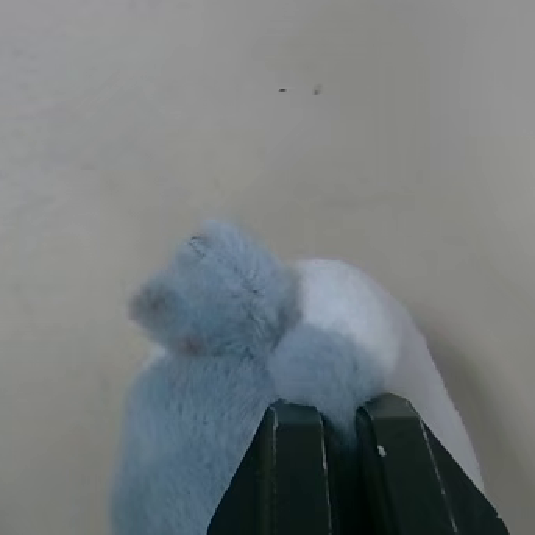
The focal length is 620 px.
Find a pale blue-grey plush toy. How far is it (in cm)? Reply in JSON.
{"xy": [253, 329], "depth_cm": 9.7}
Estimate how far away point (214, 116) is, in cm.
17.0
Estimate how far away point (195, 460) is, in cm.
9.7
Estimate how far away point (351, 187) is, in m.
0.163
